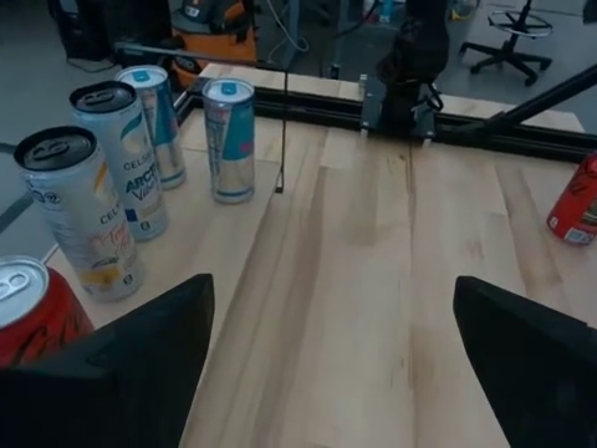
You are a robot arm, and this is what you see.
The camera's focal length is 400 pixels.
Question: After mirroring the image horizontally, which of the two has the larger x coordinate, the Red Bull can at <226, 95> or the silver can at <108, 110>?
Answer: The silver can.

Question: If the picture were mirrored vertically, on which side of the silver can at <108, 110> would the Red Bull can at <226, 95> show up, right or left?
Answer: Right.

